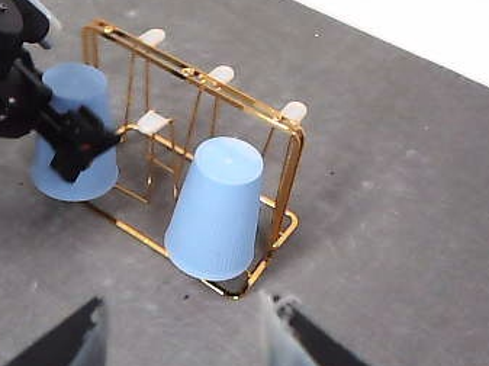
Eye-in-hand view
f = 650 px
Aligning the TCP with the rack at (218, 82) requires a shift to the right.
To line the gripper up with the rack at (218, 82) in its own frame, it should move 1.9cm right and 4.5cm down.
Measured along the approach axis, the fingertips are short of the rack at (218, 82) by 42.9cm.
